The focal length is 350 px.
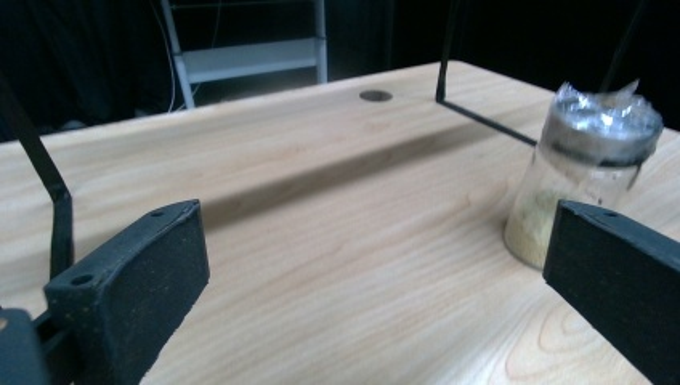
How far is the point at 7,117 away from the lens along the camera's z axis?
261mm

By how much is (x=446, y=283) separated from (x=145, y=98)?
2.007 m

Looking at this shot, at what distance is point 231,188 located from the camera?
1.054 ft

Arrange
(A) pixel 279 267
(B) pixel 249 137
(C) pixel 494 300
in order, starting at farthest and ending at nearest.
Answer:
(B) pixel 249 137
(A) pixel 279 267
(C) pixel 494 300

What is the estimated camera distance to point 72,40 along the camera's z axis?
5.144ft

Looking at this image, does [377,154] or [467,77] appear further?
[467,77]

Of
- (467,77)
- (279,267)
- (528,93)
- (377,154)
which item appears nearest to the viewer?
(279,267)

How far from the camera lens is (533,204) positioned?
0.235 meters

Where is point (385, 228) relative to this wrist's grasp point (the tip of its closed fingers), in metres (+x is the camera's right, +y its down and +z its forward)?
(0.027, 0.021, 0.166)

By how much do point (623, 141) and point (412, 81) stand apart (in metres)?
0.425

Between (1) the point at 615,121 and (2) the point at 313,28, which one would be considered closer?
(1) the point at 615,121

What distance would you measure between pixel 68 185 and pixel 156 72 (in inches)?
67.69

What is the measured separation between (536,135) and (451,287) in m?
0.279

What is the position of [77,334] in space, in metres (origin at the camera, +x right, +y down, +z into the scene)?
(-0.042, 0.023, 0.056)

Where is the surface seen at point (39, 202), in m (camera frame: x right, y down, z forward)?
(-0.264, 0.008, 0.303)

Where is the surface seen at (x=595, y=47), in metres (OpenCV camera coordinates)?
(0.759, -0.434, 1.027)

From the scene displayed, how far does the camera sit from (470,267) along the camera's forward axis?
0.810 ft

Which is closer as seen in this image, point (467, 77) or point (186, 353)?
point (186, 353)

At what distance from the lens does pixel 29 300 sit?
0.221 m

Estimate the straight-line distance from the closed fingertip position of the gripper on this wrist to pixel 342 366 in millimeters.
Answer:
115

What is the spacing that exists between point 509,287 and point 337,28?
75.78 inches

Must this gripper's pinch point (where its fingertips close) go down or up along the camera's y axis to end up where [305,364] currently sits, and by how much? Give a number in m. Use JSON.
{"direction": "down", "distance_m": 0.086}

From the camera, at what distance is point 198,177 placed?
0.337 m

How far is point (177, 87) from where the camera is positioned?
1761mm

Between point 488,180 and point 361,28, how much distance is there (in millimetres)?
1811

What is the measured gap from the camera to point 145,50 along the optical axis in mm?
1711

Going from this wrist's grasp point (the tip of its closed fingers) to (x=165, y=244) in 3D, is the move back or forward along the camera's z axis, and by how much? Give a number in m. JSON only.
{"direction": "back", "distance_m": 0.041}
